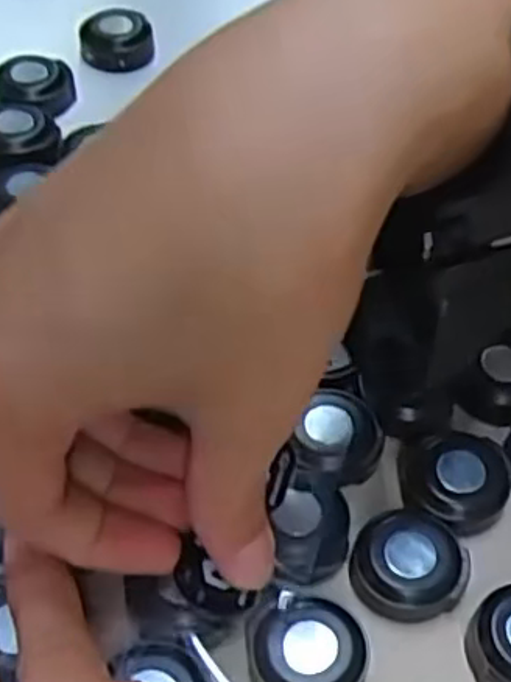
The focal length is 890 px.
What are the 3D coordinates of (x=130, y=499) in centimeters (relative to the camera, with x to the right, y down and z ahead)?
(-3.0, 3.9, 21.4)

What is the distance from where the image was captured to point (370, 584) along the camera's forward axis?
228 millimetres

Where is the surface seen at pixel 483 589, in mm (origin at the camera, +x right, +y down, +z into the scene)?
(62, 67, 232)

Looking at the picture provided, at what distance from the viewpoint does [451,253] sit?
205mm

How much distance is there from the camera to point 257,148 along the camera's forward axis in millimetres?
154

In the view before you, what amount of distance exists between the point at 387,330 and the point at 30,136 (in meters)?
0.180

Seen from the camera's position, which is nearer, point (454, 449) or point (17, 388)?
point (17, 388)

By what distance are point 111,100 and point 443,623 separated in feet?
0.797

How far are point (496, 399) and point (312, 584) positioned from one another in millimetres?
81

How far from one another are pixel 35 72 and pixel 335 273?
0.754 ft

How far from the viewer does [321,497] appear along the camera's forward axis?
235 mm

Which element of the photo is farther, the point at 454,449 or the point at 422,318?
the point at 454,449

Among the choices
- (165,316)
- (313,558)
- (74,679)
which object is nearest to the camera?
(165,316)

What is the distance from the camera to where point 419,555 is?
0.226m

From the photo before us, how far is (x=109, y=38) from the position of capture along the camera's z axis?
0.373m

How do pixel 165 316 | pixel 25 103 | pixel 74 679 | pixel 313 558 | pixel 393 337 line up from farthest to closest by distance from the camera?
pixel 25 103
pixel 313 558
pixel 393 337
pixel 74 679
pixel 165 316

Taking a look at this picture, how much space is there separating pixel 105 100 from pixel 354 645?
9.57 inches

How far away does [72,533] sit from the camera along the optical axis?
0.199m

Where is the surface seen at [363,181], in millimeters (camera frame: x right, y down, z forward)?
(19, -27, 156)

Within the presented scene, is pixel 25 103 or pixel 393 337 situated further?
pixel 25 103

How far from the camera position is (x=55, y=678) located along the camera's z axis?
0.583ft

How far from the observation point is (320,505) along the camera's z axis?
234 mm
